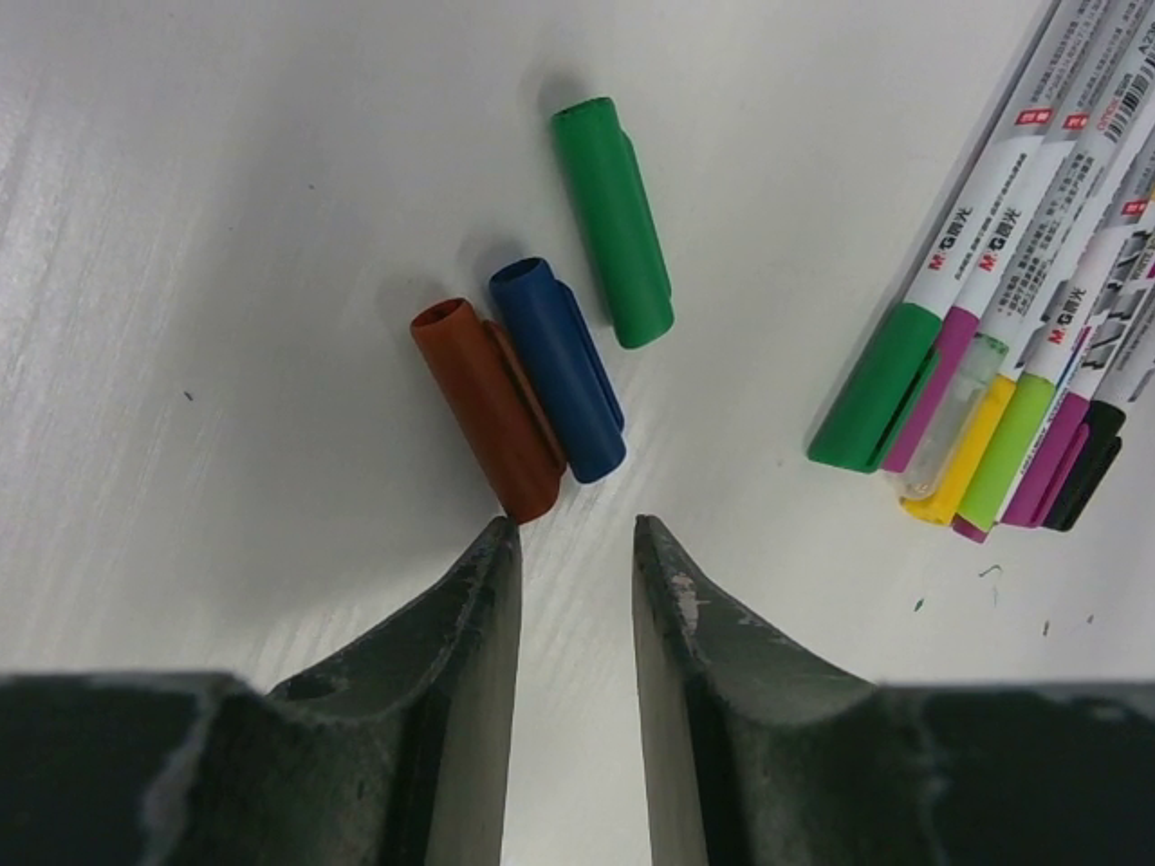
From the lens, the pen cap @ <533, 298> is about 13 centimeters away.
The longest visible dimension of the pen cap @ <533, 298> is 4 centimeters.
